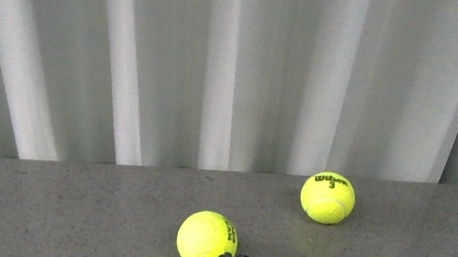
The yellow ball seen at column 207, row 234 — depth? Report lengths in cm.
47cm
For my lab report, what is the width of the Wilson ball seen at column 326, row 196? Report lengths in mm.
67mm
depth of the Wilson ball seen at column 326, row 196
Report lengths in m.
0.56m
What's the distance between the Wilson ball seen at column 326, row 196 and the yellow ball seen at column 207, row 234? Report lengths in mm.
184mm
